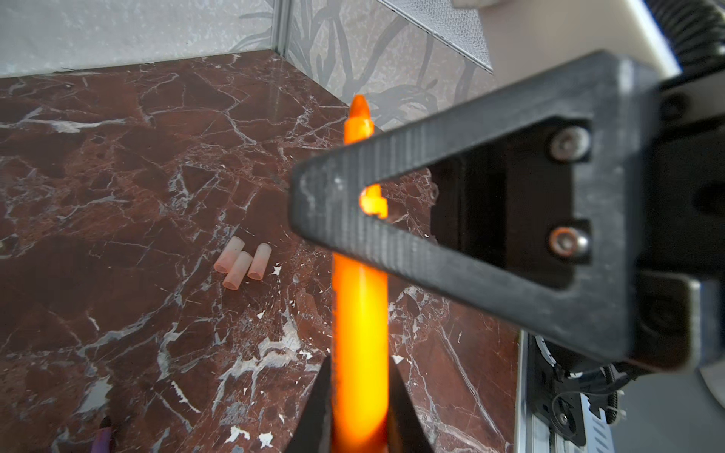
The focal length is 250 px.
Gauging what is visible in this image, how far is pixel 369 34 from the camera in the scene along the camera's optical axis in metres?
0.567

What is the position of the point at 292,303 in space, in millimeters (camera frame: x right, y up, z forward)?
(-75, -79, 274)

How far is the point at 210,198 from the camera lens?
1.028ft

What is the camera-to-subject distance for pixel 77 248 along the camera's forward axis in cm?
23.1

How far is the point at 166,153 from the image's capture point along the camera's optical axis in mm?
327

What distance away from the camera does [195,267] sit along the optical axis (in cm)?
26.0

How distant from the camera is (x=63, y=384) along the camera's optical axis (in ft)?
0.589

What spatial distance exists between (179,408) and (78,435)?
5.6 cm

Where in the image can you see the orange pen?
[359,313]

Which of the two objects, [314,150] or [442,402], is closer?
[442,402]

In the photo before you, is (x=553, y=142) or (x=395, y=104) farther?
(x=395, y=104)

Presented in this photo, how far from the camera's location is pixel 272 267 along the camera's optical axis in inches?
11.43

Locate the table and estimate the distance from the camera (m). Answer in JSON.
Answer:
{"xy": [117, 157], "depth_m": 0.299}

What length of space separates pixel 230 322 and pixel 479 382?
28.4 centimetres

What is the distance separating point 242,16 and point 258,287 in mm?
588

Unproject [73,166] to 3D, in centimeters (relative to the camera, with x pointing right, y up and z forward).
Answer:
(-31.1, 5.9, 27.4)

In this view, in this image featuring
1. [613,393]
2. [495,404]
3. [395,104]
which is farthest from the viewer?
[395,104]

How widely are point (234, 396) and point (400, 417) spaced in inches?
8.04

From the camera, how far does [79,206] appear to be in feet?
0.830
